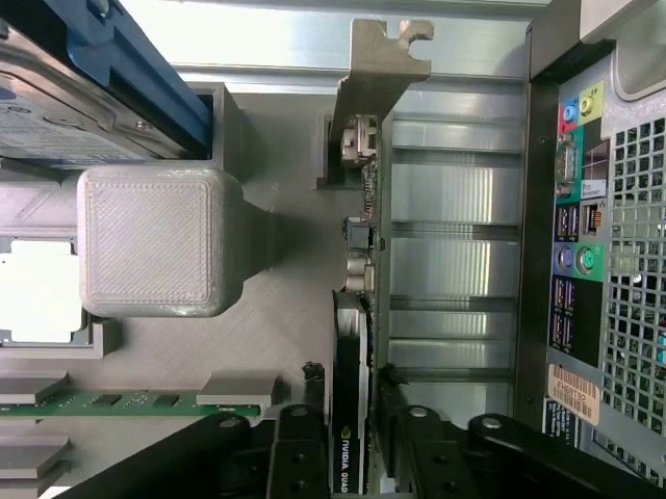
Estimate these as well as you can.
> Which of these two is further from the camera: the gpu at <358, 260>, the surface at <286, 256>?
It's the surface at <286, 256>.
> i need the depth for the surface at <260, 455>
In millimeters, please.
95mm from the camera.
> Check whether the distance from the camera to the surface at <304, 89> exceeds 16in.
no
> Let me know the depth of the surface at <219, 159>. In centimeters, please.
It's about 17.3cm away.
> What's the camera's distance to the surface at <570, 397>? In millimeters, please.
Approximately 189mm.
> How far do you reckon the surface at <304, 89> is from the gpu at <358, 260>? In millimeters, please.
roughly 115mm
